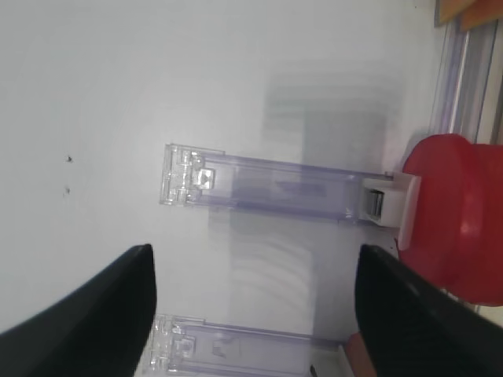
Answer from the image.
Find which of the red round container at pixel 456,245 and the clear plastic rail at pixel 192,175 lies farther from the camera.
the clear plastic rail

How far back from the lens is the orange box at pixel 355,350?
22.3 centimetres

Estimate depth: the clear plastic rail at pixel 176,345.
25.9 centimetres

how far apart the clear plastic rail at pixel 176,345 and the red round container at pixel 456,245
18.7 centimetres

